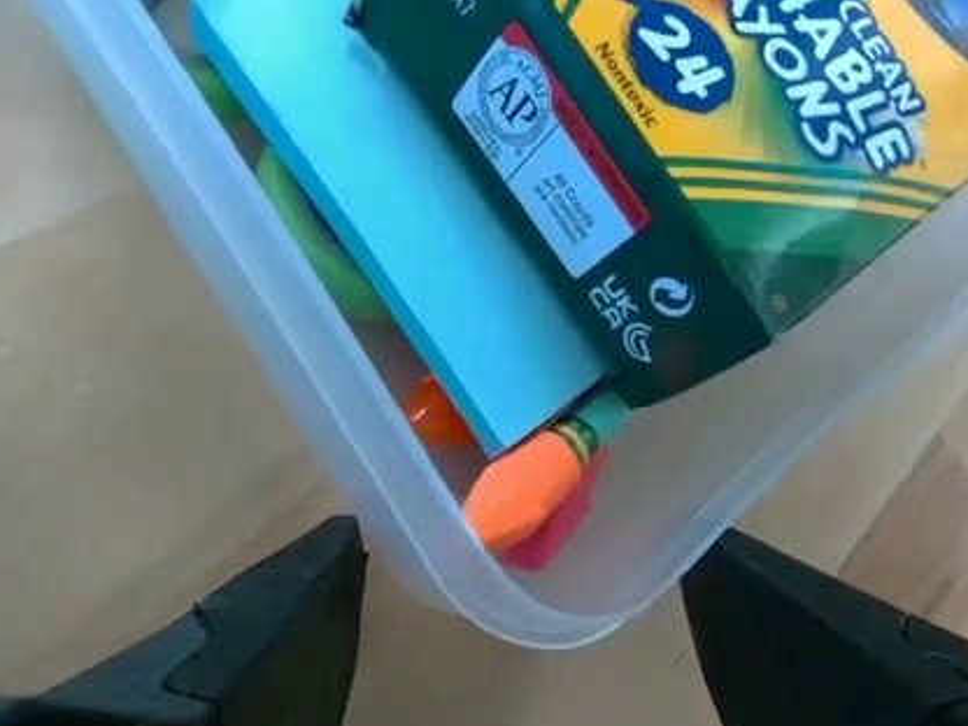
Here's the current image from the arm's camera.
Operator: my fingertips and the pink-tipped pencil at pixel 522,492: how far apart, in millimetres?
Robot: 11mm
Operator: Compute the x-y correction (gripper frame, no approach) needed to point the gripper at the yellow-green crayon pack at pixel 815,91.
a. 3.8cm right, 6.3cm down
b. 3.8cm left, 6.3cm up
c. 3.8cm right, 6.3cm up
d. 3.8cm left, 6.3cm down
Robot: c
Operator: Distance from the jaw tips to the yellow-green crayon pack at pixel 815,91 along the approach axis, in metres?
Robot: 0.018m
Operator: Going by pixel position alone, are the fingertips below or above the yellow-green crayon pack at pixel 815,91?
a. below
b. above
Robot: a
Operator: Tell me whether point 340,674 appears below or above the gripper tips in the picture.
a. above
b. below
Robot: b
